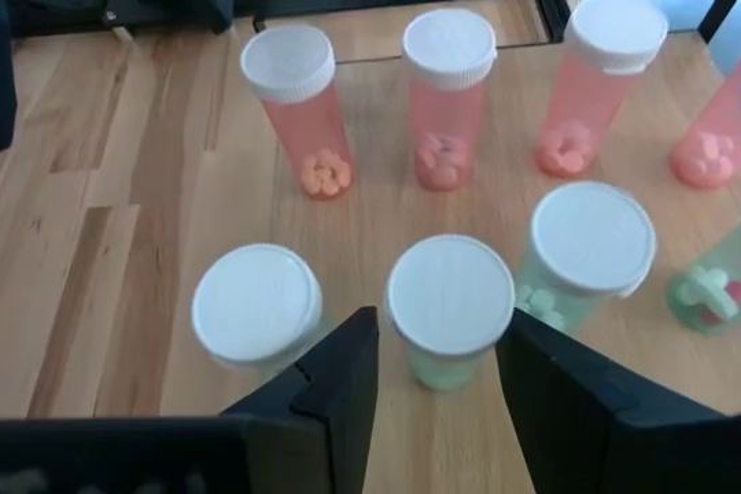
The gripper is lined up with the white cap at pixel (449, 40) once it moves 0.003 metres to the right and 0.066 metres up.
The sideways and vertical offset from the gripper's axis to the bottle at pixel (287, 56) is 0.043 metres to the left and 0.062 metres up.
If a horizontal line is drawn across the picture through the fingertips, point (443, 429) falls below it.
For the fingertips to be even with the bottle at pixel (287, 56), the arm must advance 0.040 metres.
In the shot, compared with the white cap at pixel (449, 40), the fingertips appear lower.
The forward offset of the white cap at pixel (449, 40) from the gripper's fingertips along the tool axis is 0.041 metres.
